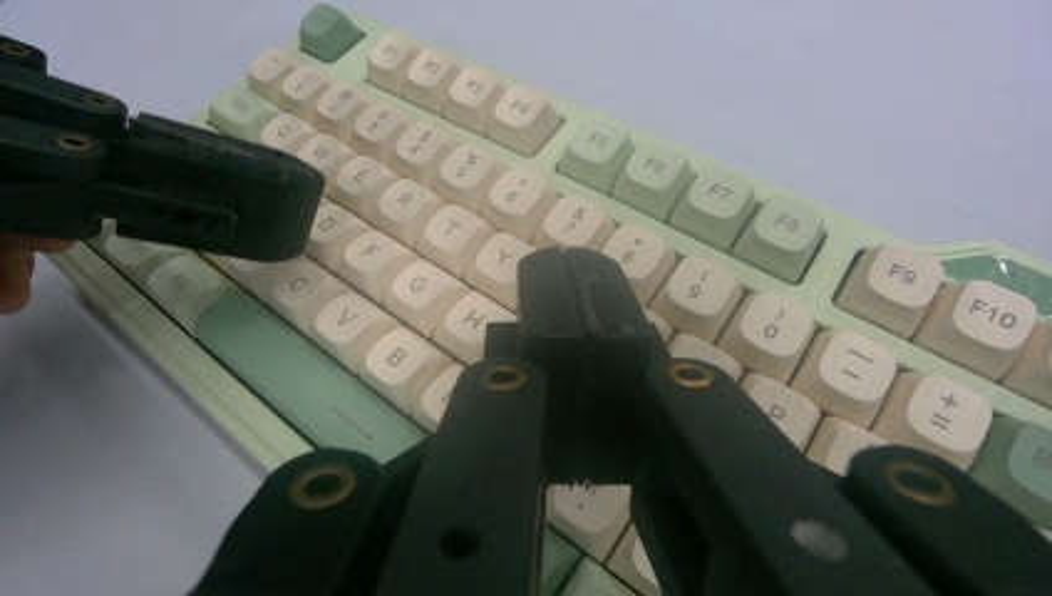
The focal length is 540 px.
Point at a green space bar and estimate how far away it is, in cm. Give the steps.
Location: (331, 406)
Endpoints: (281, 414), (327, 355)
Apparent size = sqrt((327 - 281)^2 + (414 - 355)^2) = 75 px
Real size ≈ 1.8 cm
Depth = focal length * real size / apparent size = 540 * 1.8 / 75 = 13.0 cm
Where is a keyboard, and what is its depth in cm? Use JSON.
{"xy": [879, 334], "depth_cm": 12.9}
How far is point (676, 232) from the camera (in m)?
0.149
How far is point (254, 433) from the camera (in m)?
0.134
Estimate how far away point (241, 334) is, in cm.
14.3
